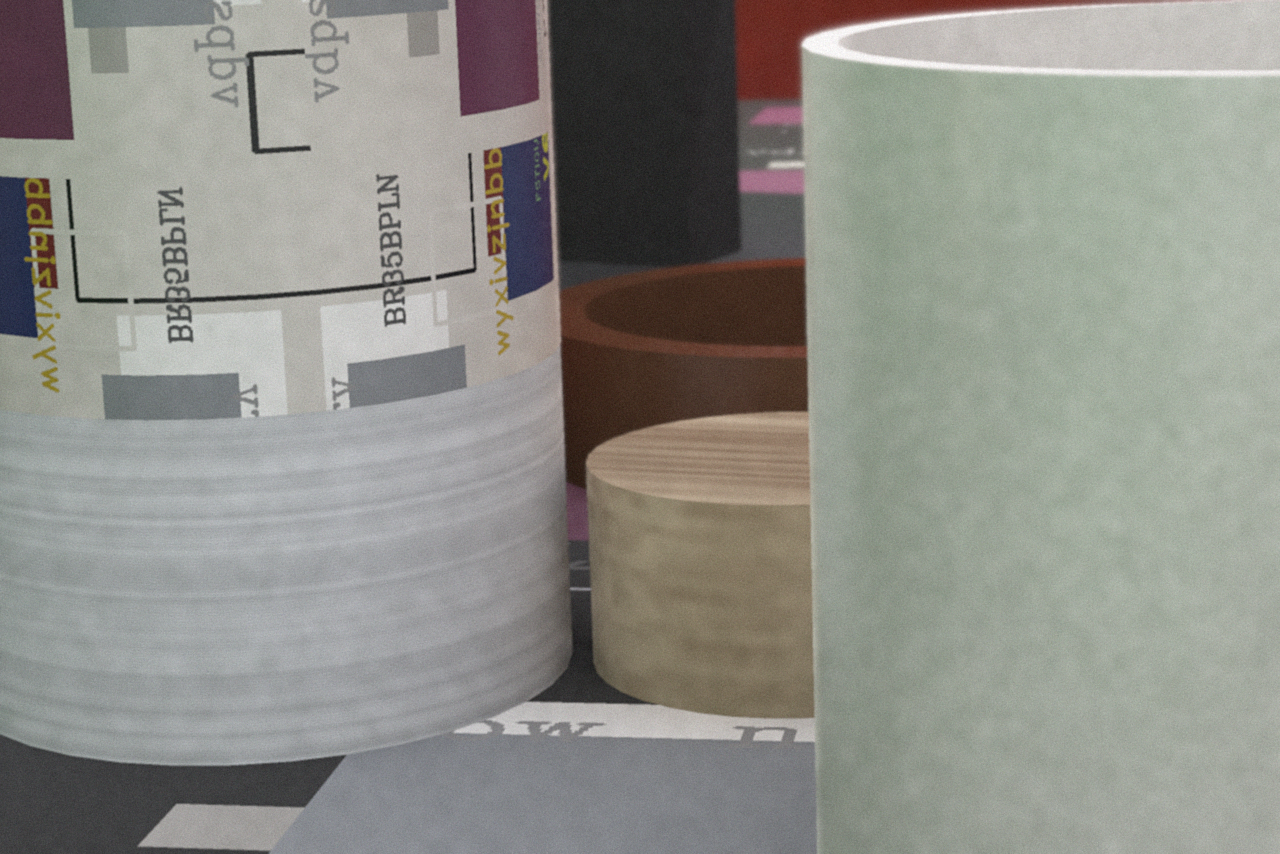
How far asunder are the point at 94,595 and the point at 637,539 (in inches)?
2.48

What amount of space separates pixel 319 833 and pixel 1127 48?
116mm

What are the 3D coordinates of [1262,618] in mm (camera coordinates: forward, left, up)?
(198, -47, -14)

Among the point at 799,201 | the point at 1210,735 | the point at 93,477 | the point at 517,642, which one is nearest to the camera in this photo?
the point at 1210,735

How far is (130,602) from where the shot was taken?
29.4 cm

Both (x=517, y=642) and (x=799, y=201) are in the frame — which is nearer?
(x=517, y=642)

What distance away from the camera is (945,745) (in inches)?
8.44

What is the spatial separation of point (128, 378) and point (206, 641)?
0.101ft

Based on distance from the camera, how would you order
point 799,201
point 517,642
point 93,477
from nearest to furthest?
point 93,477
point 517,642
point 799,201

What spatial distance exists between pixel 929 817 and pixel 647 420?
190mm

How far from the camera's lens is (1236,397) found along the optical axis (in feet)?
0.638

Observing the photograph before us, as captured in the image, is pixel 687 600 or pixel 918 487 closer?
pixel 918 487

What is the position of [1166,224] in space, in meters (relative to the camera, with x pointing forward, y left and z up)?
(0.193, -0.039, 0.015)

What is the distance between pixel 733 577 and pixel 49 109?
0.304 feet

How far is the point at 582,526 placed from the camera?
39.5 centimetres

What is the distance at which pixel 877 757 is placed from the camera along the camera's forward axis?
0.223 metres

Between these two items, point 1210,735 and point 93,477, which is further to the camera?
point 93,477

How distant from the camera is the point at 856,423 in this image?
0.719 ft

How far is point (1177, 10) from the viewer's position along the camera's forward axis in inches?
10.35

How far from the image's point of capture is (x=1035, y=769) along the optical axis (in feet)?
0.683

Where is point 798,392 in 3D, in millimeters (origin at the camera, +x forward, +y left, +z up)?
(394, -24, 5)

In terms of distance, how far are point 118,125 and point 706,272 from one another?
0.660 ft

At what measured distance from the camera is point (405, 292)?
29.2cm
